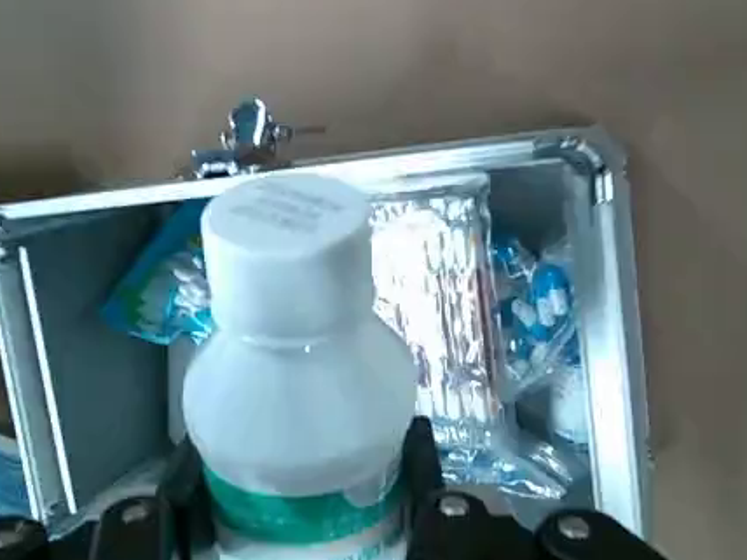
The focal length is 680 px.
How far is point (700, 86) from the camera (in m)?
0.274
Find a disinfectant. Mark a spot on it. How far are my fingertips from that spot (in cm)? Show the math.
Where the fingertips would meet: at (316, 445), depth ≈ 15.6 cm
Disinfectant: at (302, 388), depth ≈ 11.0 cm
Forward = object depth - fingertip depth = 11.0 - 15.6 = -4.6 cm
Right of the fingertips ≈ 0.0 cm
Down from the fingertips ≈ -2.5 cm
Straight-line distance = √(forward² + right² + down²) = √((-4.6)² + 0.0² + (-2.5)²) = 5.2 cm
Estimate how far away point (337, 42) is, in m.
0.336
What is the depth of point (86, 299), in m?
0.322
